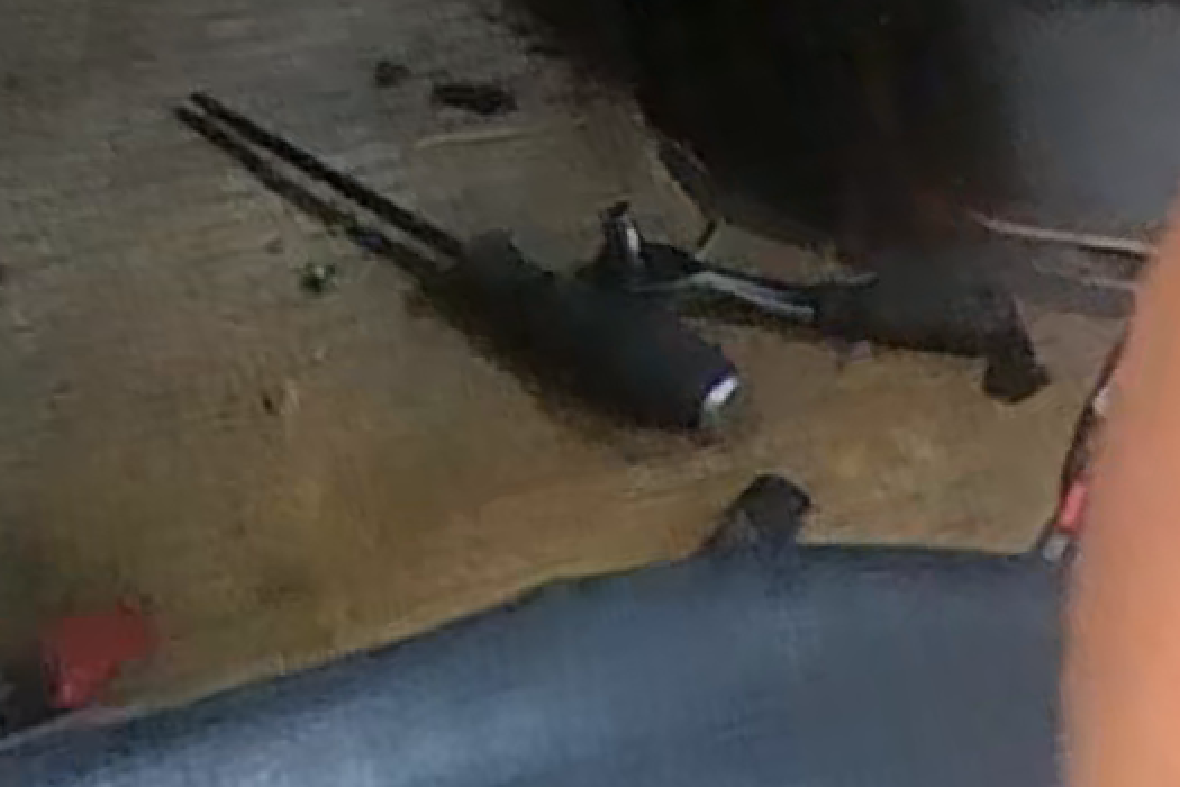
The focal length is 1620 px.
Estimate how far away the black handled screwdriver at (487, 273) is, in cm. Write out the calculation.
Opposite edges: (186, 116), (736, 368)
True span parallel to the image plane ≈ 22.4 cm
Span in pixels = sqrt((736 - 186)^2 + (368 - 116)^2) = 605 px
Depth = focal length * true span / span in pixels = 1620 * 22.4 / 605 = 60.0 cm
